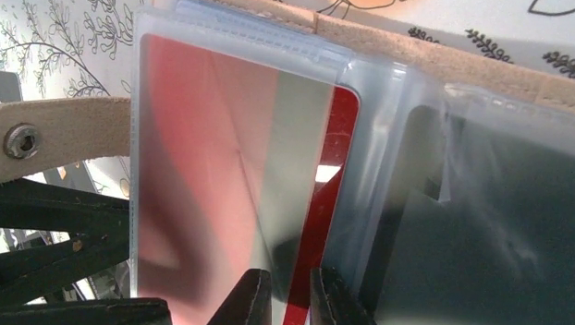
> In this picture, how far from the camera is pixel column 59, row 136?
11.2 centimetres.
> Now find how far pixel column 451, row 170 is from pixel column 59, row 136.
10.4 centimetres.
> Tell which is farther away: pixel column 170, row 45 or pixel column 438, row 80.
Pixel column 170, row 45.
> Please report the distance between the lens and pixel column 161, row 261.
11.7 centimetres.
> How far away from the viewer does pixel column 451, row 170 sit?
6.3 centimetres.
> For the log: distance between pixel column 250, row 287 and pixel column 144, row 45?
6.0 centimetres.
